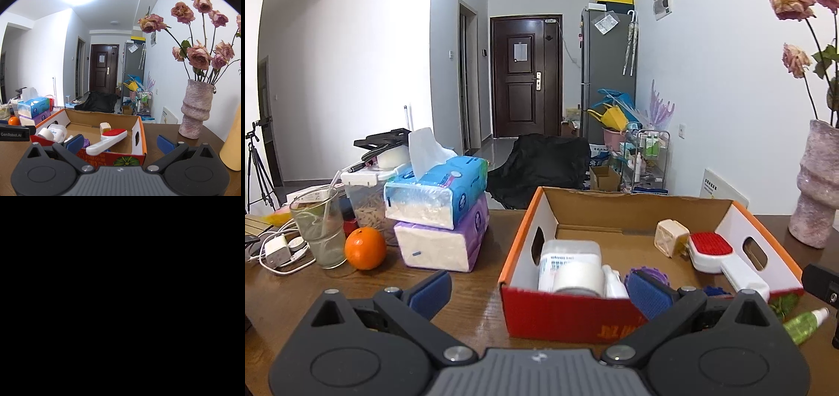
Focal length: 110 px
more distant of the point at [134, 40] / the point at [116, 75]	The point at [116, 75]
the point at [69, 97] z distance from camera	2.7 meters
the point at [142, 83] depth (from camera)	2.8 meters
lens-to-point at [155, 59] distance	1.8 meters
